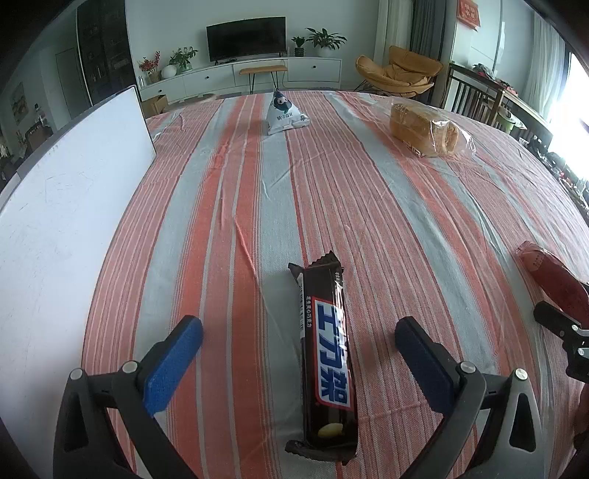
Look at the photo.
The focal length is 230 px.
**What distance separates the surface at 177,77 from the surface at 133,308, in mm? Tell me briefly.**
The surface at 177,77 and the surface at 133,308 are 2918mm apart.

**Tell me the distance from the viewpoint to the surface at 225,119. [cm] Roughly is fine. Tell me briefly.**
The distance between the lens and the surface at 225,119 is 28cm.

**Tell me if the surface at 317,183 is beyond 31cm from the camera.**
no

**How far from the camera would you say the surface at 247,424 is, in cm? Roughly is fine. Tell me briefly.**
Along the camera's viewing axis, the surface at 247,424 is 8cm out.

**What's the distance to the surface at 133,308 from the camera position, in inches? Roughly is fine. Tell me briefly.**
Looking through the camera, the surface at 133,308 is about 5in away.

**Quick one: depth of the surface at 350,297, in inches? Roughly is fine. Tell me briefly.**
The surface at 350,297 is at a depth of 5in.

